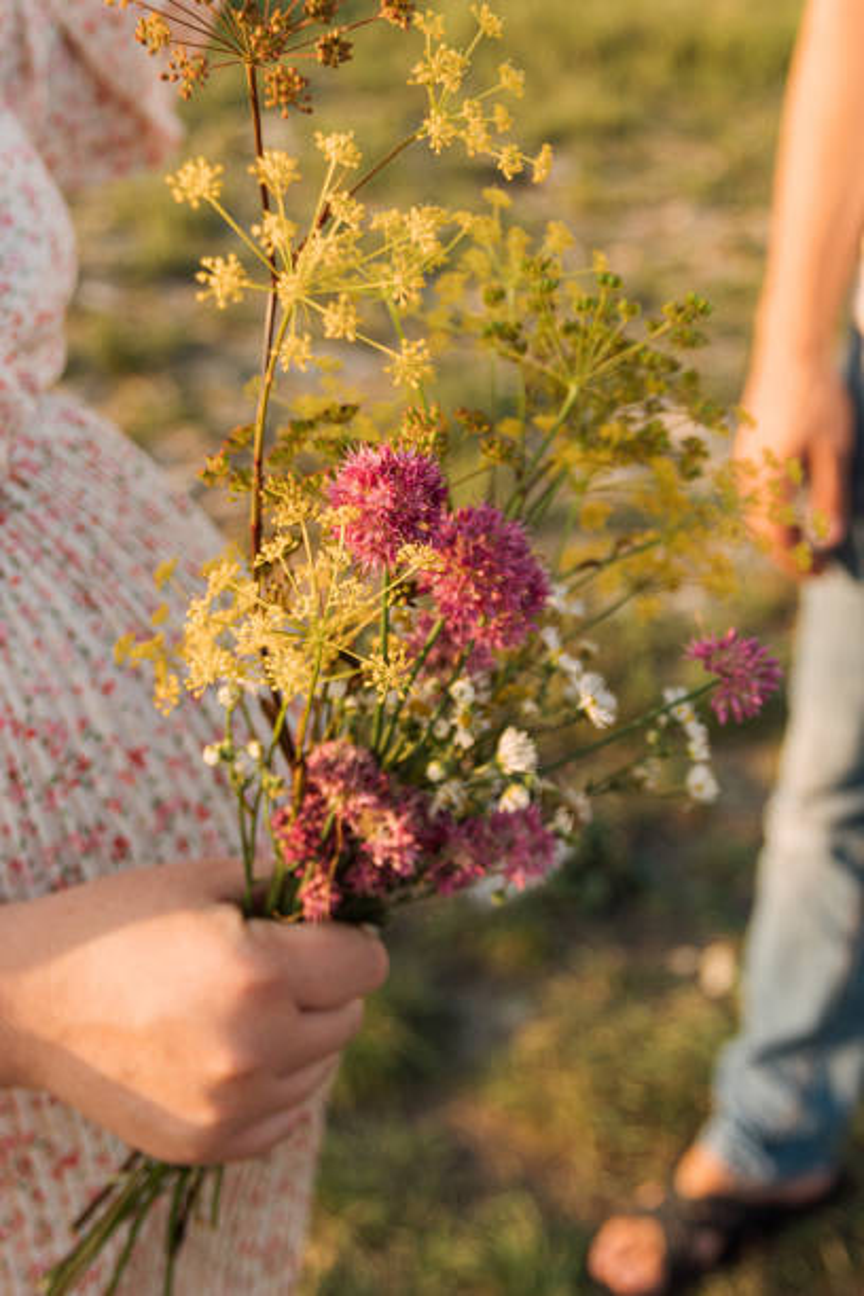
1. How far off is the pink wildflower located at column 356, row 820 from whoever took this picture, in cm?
Along the camera's viewing axis, the pink wildflower located at column 356, row 820 is 73.7 cm out.
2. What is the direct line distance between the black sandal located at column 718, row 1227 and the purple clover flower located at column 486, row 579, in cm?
The real-world distance between the black sandal located at column 718, row 1227 and the purple clover flower located at column 486, row 579 is approximately 91.9 cm.
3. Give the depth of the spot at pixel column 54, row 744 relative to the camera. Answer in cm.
The image puts the spot at pixel column 54, row 744 at a depth of 85.3 cm.
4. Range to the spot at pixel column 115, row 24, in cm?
The spot at pixel column 115, row 24 lies at roughly 98.7 cm from the camera.
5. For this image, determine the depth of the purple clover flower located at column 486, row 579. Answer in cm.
In this image, the depth of the purple clover flower located at column 486, row 579 is roughly 66.7 cm.
